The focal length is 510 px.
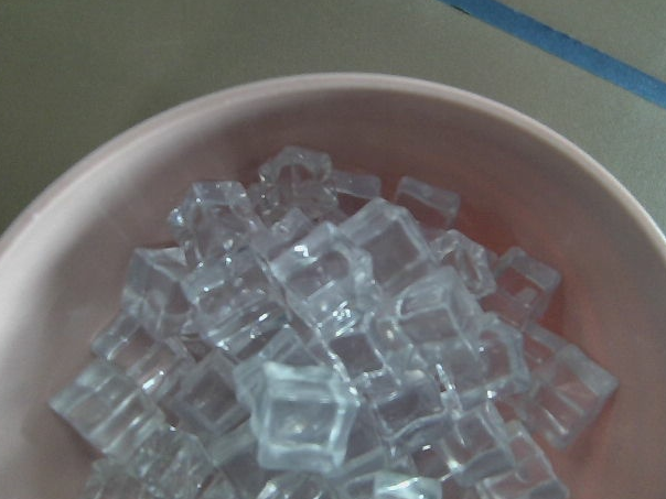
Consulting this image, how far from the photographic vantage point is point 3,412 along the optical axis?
0.138m

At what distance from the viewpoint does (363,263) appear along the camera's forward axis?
147 mm

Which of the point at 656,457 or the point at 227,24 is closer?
the point at 656,457

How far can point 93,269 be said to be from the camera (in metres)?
0.152

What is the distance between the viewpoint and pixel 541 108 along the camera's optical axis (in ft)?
0.730

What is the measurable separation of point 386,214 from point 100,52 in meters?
0.137

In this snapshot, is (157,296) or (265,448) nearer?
(265,448)

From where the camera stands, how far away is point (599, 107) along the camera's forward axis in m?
0.225

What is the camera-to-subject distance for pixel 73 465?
165 millimetres

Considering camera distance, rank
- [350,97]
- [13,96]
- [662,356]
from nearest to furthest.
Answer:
[350,97]
[662,356]
[13,96]

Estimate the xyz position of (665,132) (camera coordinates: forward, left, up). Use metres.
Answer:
(0.229, -0.151, 0.053)

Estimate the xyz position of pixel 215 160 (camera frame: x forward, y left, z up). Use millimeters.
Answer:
(146, 34, 26)

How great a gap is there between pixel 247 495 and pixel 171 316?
6.2 centimetres

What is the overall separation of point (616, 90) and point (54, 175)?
0.795 feet

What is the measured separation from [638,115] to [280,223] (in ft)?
0.580

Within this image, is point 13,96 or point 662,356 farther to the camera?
point 13,96

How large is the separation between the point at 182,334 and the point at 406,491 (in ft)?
0.277

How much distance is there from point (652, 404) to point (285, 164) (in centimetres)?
13.4

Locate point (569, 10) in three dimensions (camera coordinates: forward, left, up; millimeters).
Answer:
(220, -103, 104)

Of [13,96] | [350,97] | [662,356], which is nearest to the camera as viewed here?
[350,97]

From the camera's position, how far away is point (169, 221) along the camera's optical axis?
163mm

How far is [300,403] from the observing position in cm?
12.6

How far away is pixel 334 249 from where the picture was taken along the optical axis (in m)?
0.146
